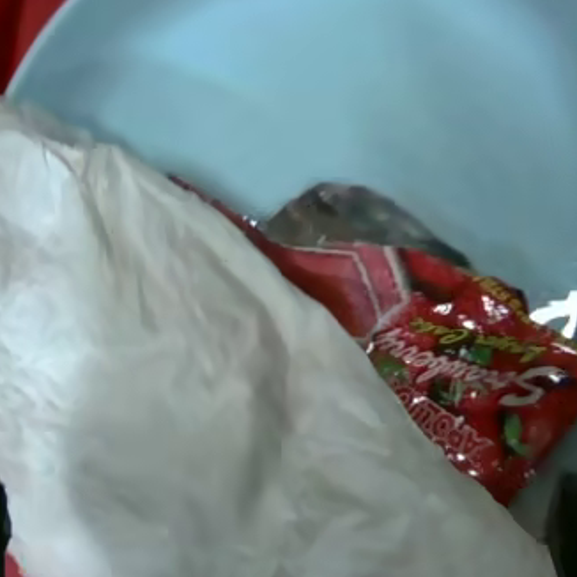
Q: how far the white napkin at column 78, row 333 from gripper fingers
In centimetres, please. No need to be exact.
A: 6
